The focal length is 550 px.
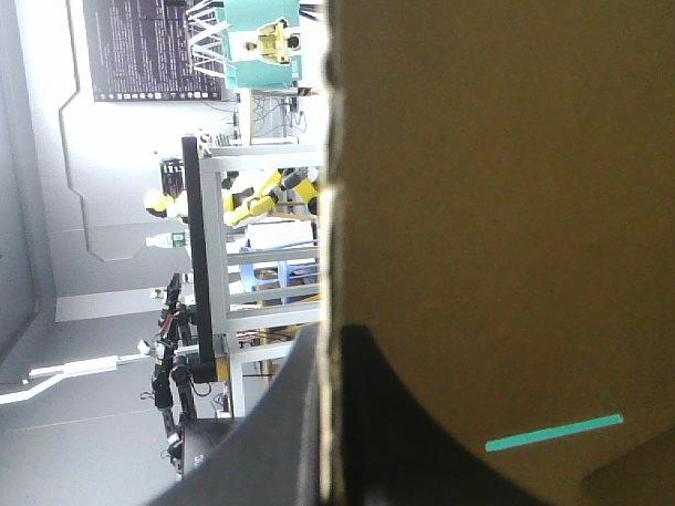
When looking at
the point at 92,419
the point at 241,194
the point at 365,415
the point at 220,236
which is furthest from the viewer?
the point at 92,419

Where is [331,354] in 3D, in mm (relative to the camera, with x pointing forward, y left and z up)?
(104, 1, -19)

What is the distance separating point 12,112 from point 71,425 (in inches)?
78.83

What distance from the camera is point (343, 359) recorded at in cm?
10.1

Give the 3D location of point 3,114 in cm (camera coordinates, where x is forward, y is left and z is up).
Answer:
(348.3, 214.3, 89.2)

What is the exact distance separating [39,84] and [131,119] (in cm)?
58.4

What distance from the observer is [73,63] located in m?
3.431

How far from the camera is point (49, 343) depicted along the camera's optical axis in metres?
3.874

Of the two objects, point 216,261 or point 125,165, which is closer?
point 216,261

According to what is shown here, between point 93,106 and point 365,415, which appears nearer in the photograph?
point 365,415

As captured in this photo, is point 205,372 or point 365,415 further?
point 205,372

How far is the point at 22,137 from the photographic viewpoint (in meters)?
3.567

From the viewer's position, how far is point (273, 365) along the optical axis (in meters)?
1.878

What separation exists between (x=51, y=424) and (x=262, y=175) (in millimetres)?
2140

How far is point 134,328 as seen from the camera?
4.014 metres

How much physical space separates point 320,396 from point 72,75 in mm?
3957

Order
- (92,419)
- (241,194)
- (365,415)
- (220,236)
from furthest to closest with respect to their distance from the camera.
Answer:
1. (92,419)
2. (241,194)
3. (220,236)
4. (365,415)

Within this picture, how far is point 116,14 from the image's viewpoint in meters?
3.352

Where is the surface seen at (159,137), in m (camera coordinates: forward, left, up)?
(3.688, 1.210, 0.786)

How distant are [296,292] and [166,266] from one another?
223.8cm

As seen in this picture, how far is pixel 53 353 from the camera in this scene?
12.382ft

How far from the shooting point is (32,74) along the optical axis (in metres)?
3.440

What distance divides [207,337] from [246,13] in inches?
36.83
